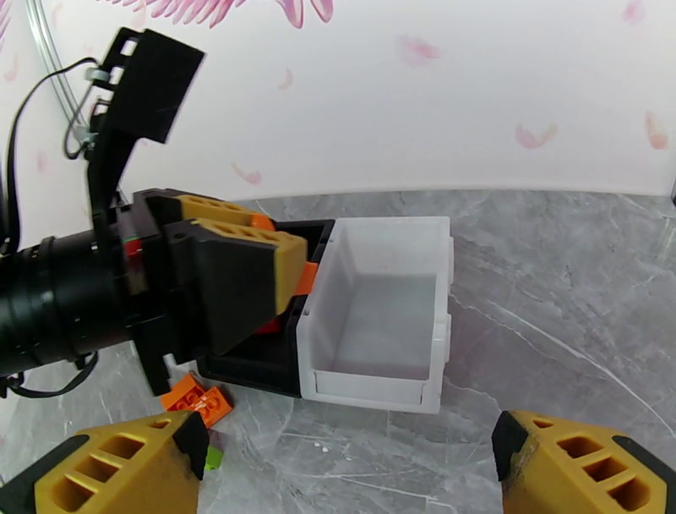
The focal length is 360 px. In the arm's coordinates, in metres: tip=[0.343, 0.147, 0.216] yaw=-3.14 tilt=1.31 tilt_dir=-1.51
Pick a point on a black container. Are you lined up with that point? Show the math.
Black container: at (258, 364)
Going straight down, the gripper lands at: (408, 506)
Error right in the image ≈ -0.123 m
Error up in the image ≈ 0.130 m
Image right, in the arm's axes = (cos(yaw), sin(yaw)) = (cos(-3.14), sin(-3.14)) = (-1.000, -0.002)
Image up, in the arm's axes = (-sin(yaw), cos(yaw)) = (0.002, -1.000)
Move = error right * image right + error up * image up = -0.123 * (-1.000, -0.002) + 0.130 * (0.002, -1.000) = (0.123, -0.130) m
Goal = tip + move = (0.343, 0.147) + (0.123, -0.130) = (0.466, 0.017) m
Distance to move = sqrt(0.123^2 + (-0.130)^2) = 0.179 m
Lined up (within 0.02 m)? 0.179 >= 0.02, so no
